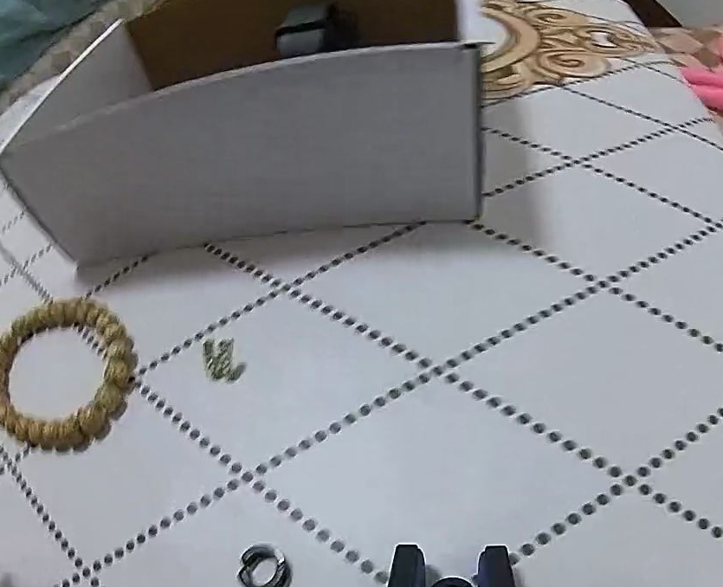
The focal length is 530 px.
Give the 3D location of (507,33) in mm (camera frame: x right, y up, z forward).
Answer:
(81, 167, 297)

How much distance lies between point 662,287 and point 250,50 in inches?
8.88

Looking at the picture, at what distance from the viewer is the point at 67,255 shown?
0.718 feet

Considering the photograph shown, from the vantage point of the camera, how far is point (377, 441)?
0.471ft

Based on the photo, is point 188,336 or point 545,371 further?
point 188,336

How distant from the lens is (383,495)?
13.3 centimetres

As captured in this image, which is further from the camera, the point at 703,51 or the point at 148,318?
the point at 703,51

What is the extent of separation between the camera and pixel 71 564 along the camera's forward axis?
0.447 ft

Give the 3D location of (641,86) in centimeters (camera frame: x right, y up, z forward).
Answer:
(14.0, 12.0, 24.4)

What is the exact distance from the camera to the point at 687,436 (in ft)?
0.412

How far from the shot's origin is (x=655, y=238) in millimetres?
173

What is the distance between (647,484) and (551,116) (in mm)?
174

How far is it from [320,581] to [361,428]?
44 millimetres

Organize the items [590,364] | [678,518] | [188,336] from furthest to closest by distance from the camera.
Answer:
1. [188,336]
2. [590,364]
3. [678,518]

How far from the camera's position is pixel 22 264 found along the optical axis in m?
0.242

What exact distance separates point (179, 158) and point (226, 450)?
100 mm

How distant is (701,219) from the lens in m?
0.177

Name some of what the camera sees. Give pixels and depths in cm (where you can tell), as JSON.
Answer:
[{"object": "small metal clasp", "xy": [225, 358], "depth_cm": 17.2}, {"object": "dark ring", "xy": [265, 570]}, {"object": "box", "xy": [281, 157], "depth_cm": 17.5}, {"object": "bracelet", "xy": [60, 375]}]
